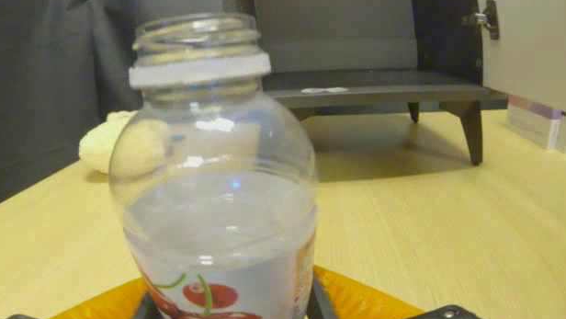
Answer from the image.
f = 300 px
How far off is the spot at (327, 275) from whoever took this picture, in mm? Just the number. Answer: 140
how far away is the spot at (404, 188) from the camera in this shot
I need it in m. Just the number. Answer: 0.383
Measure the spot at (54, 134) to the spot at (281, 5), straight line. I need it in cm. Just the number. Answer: 79.9
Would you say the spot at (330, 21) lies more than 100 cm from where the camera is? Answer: no
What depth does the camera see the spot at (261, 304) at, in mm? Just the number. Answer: 92
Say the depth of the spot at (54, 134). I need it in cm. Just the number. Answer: 71.7
